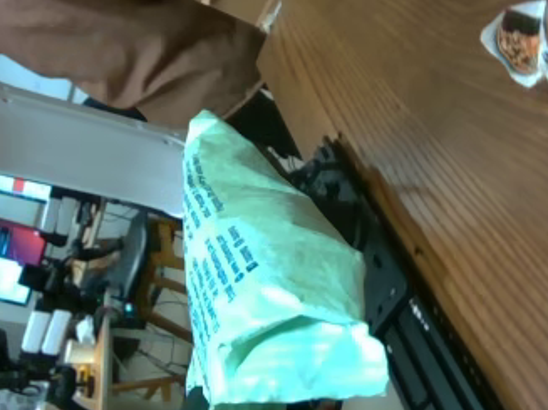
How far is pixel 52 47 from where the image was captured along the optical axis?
1.053m

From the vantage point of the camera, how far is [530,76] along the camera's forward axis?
36.6 cm

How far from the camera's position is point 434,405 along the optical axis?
371 mm

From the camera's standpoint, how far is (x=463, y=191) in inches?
16.66

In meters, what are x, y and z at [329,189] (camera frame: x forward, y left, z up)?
(0.549, -0.055, 0.015)

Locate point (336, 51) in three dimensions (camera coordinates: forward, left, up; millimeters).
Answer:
(712, -80, 200)

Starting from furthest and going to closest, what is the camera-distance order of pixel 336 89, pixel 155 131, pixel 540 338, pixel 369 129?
pixel 336 89 > pixel 369 129 > pixel 155 131 > pixel 540 338

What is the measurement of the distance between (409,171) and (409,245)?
0.071 meters

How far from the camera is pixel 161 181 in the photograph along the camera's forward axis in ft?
1.315

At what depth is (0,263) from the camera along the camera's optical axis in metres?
3.836

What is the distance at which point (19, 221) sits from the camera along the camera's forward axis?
387.4cm

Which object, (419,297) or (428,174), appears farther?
(428,174)

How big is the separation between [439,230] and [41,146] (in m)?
0.304

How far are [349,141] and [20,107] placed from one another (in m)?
0.361

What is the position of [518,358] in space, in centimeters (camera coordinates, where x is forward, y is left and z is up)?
(33.5, -15.1, -9.5)

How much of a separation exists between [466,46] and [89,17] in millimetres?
785

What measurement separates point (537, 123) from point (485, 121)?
5.1cm

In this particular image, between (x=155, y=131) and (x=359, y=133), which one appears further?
(x=359, y=133)

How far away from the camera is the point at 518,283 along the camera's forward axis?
0.352 m

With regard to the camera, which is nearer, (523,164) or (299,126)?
(523,164)

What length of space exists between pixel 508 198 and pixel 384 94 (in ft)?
0.738

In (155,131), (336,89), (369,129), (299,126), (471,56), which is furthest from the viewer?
(299,126)

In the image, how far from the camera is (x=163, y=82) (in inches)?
43.44
